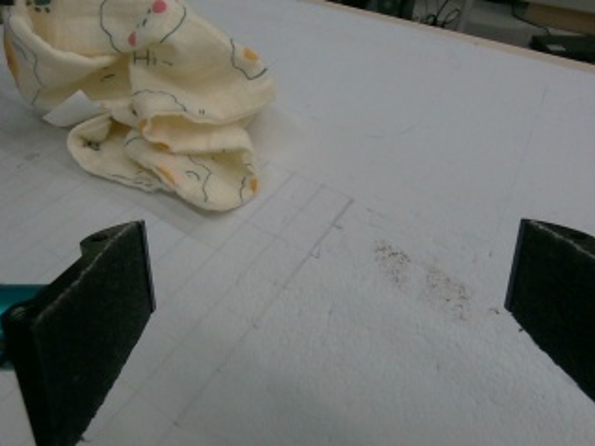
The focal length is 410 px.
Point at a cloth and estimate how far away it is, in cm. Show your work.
Position in the image: (177, 82)
Endpoints: (12, 71), (252, 115)
Apparent size = √((252 - 12)² + (115 - 71)²) = 244 px
Physical size ≈ 14.3 cm
Distance from the camera = focal length × physical size / apparent size = 410 × 14.3 / 244 = 24.0 cm
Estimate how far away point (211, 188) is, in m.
0.22
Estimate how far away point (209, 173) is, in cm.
22.7
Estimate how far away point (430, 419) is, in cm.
14.9
